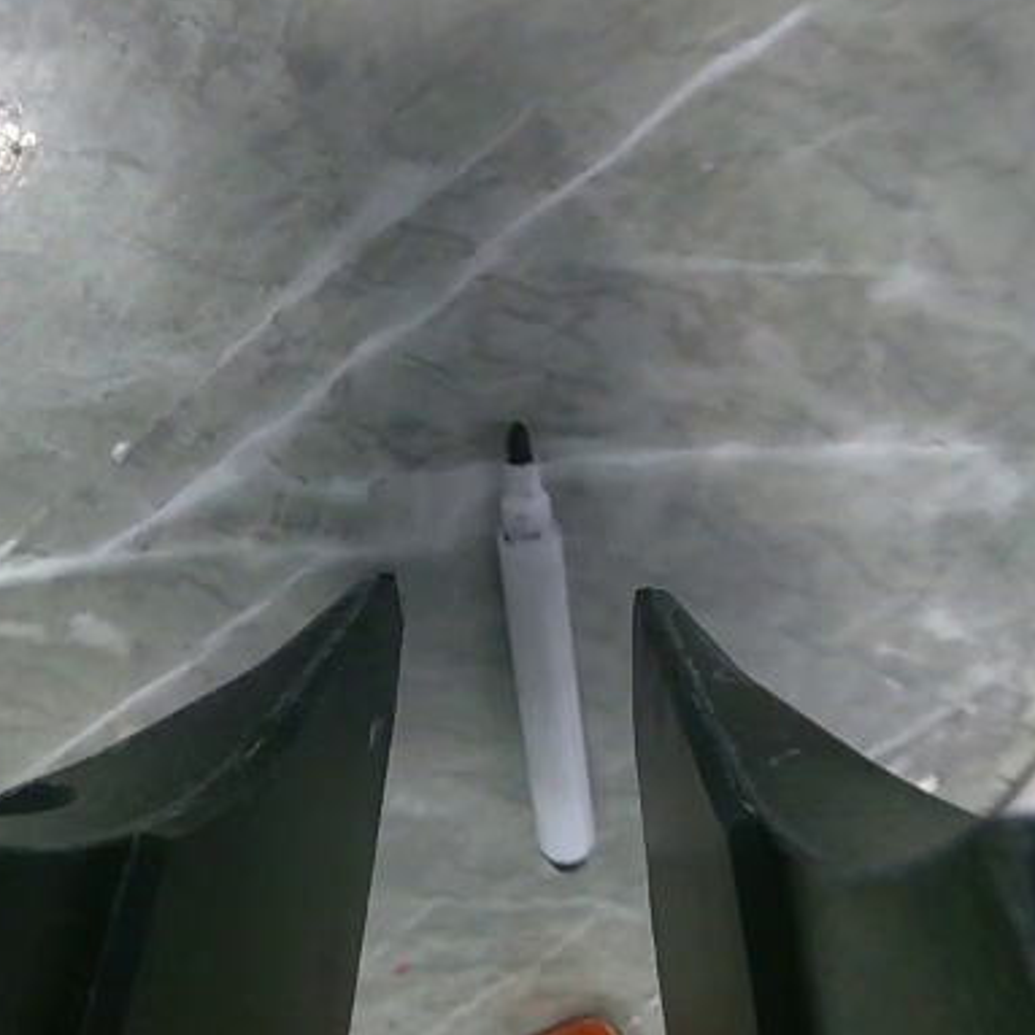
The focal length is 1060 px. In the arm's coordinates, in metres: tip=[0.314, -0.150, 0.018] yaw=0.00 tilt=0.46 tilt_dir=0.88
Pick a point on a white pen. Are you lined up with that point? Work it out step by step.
White pen: pixel (528, 544)
Spot straight below the gripper: (502, 576)
Offset right in the image ≈ 0.004 m
Offset up in the image ≈ 0.005 m
Image right, in the arm's axes = (cos(yaw), sin(yaw)) = (cos(0.00), sin(0.00)) = (1.000, 0.000)
Image up, in the arm's axes = (-sin(yaw), cos(yaw)) = (0.000, 1.000)
Move = offset right * image right + offset up * image up = 0.004 * (1.000, 0.000) + 0.005 * (0.000, 1.000) = (0.004, 0.005) m
Target = tip + move = (0.314, -0.150) + (0.004, 0.005) = (0.318, -0.145) m
Distance to move = sqrt(0.004^2 + 0.005^2) = 0.006 m
Lined up (within 0.02 m)? 0.006 < 0.02, so yes
